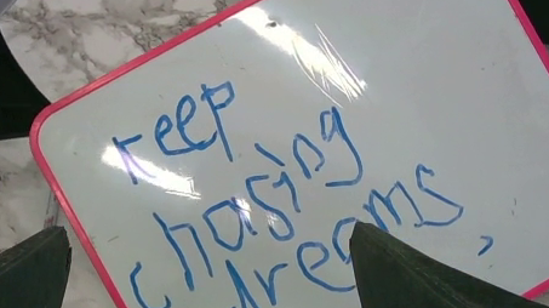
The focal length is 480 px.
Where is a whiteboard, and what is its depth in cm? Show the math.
Pixel: (383, 89)
Edges: (116, 303), (548, 59)
Span in pixels = √((548 − 116)² + (303 − 59)²) = 496 px
Real span ≈ 34.7 cm
Distance = focal length × real span ÷ span in pixels = 480 × 34.7 ÷ 496 = 33.6 cm
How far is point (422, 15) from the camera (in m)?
0.33
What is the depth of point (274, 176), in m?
0.33
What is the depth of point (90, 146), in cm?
32.4
